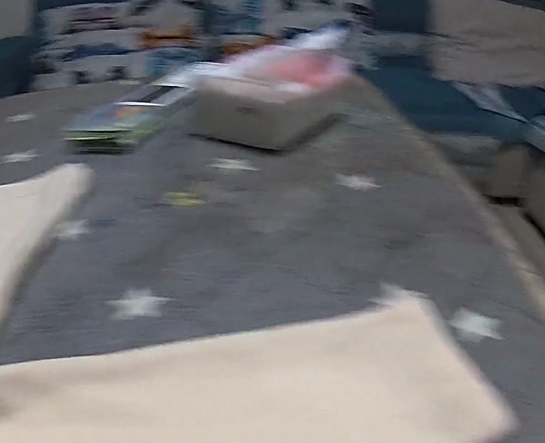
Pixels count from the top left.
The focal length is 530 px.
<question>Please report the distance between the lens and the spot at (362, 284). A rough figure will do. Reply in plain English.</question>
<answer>Approximately 10 in.</answer>
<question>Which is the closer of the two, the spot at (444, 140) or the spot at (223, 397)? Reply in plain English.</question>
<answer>It looks like the spot at (223, 397) is nearer.</answer>
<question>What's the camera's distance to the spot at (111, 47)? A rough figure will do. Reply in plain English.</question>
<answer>Around 69 in.</answer>
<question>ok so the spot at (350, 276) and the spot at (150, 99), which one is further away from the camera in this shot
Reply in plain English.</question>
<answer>It's the spot at (150, 99).</answer>
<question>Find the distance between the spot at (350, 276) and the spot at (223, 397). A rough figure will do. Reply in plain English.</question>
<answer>About 4 in apart.</answer>
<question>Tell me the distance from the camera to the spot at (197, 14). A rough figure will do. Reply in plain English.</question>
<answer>Around 72 in.</answer>
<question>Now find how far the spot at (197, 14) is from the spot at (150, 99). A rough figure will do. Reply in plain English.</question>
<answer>I get 60 in.</answer>
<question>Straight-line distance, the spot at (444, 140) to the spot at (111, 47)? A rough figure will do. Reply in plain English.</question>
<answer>Close to 46 in.</answer>
